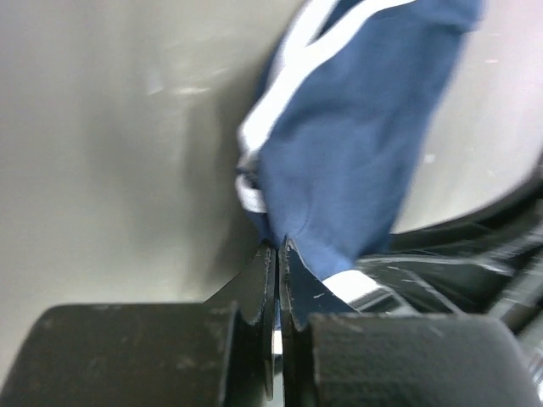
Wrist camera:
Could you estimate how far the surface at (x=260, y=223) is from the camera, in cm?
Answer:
15.4 cm.
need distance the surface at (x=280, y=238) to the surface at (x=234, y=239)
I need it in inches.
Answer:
1.0 in.
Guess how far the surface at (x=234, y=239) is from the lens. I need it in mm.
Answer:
169 mm.
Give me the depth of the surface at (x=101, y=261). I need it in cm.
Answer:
13.2 cm.
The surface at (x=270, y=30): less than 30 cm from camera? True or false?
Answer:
True.
